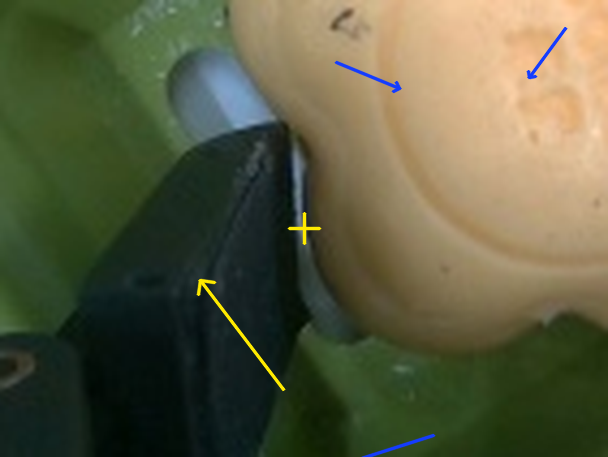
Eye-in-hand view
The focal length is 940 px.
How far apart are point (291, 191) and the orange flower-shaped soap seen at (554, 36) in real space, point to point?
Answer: about 0.029 m
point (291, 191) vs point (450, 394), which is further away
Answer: point (450, 394)
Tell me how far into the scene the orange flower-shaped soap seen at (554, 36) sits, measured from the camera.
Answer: about 0.067 m
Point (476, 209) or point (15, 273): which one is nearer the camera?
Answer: point (476, 209)
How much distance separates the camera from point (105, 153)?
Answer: about 0.119 m
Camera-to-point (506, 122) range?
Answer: about 0.069 m
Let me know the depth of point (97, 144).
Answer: about 0.118 m
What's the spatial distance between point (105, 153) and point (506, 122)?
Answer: about 0.063 m
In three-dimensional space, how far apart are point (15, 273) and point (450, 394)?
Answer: about 0.055 m
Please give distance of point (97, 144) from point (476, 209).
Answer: about 0.061 m
